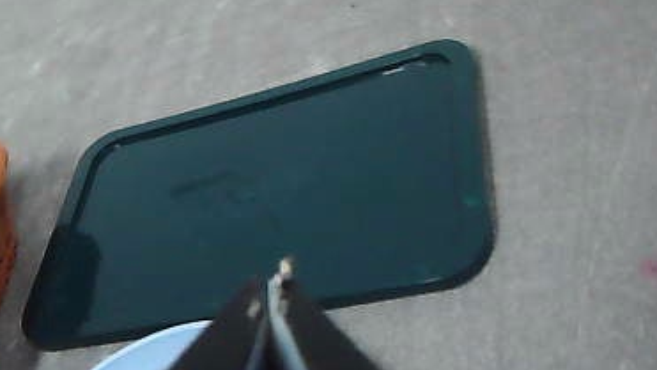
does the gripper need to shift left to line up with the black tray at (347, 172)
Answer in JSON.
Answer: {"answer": false}
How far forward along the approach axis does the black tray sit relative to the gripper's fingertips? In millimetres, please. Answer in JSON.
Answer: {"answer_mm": 269}
